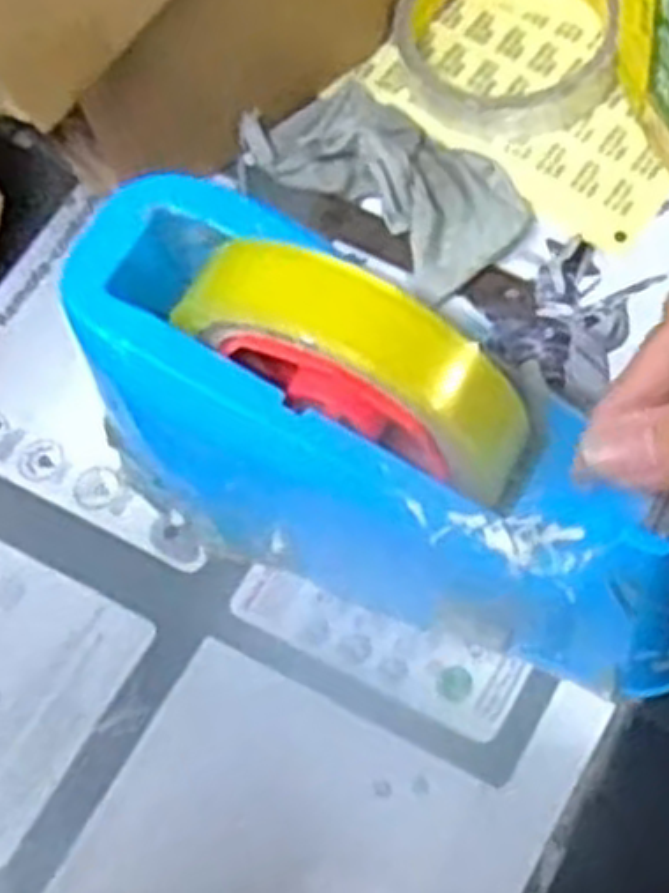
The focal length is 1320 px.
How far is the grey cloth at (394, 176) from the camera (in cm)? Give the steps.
Edge pixels: (250, 111), (497, 262)
Physical span: about 10.7 cm
Span in the image = sqrt((497 - 250)^2 + (262 - 111)^2) = 289 px
Distance from the camera = focal length * physical span / span in the image = 1320 * 10.7 / 289 = 48.9 cm
